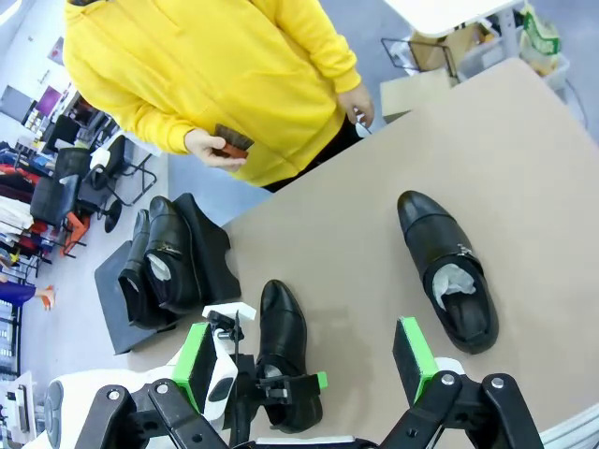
**Question:** checking depth order, the surface at (577, 341) or the surface at (75, 176) nearer the camera?
[a] the surface at (75, 176)
[b] the surface at (577, 341)
**Answer:** [b]

**Question:** Check whether the distance from the camera to the surface at (37, 242) is below 7.4 m.
[a] No
[b] Yes
**Answer:** [b]

**Question:** Depth of the surface at (581, 231) from the viewer?
[a] 0.666 m
[b] 0.379 m
**Answer:** [b]

